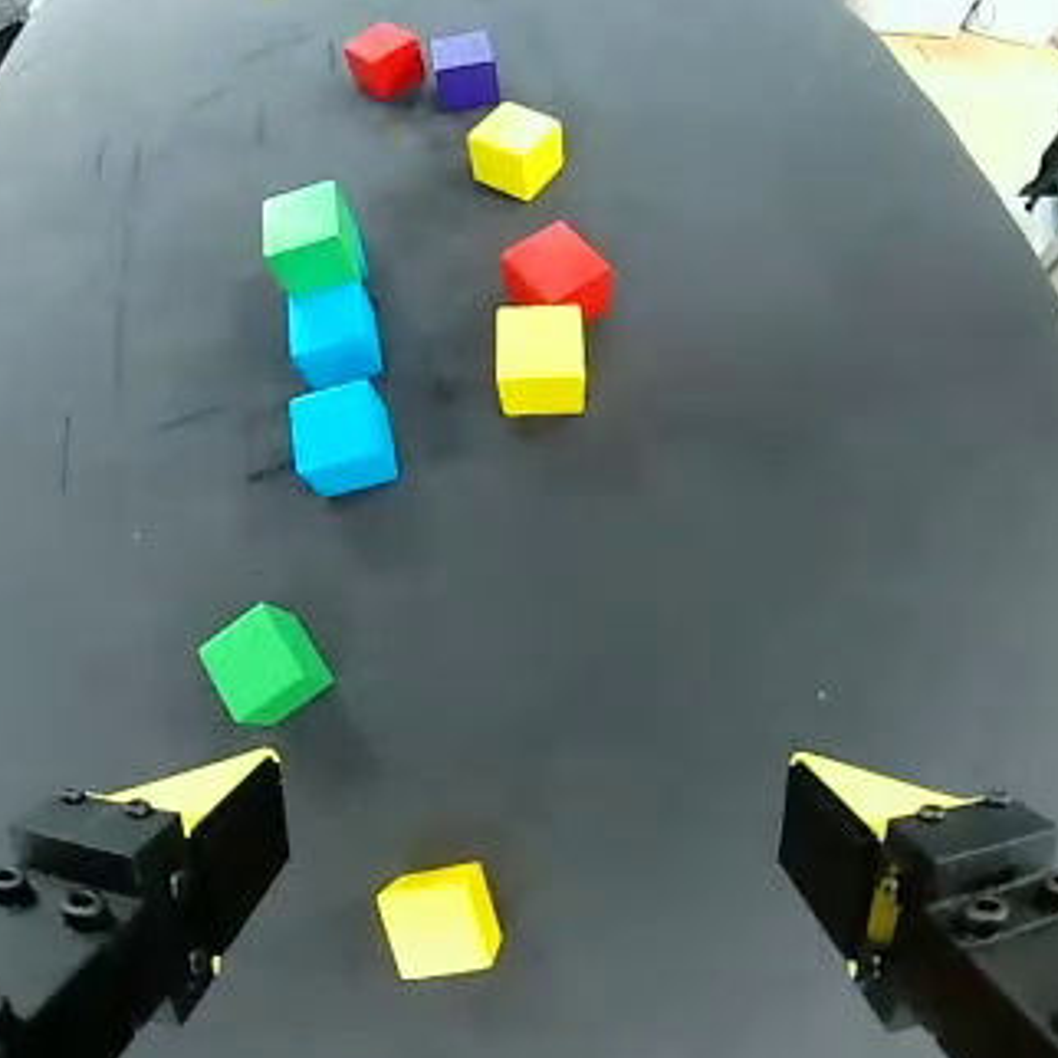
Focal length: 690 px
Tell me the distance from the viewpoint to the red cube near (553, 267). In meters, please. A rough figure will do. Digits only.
0.25
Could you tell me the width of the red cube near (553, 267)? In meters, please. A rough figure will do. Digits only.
0.04
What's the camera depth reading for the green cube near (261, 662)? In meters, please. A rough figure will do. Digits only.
0.21
